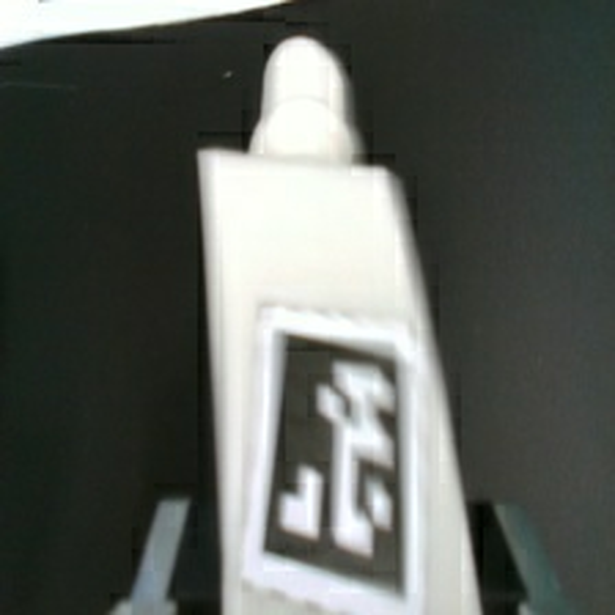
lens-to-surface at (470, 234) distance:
11.7 centimetres
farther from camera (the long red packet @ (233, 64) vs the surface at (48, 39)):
Long red packet not found
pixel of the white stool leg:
(317, 303)
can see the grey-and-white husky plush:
Nope
